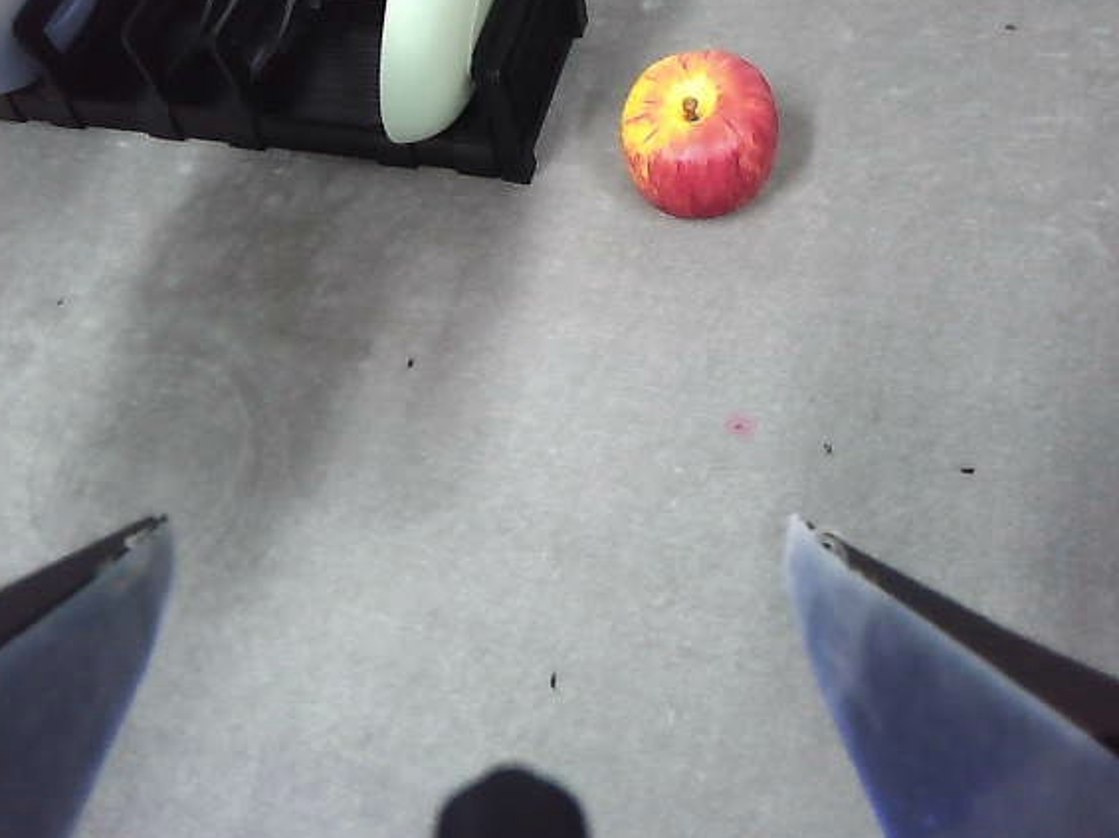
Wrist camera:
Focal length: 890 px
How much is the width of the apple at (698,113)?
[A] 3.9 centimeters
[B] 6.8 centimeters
[B]
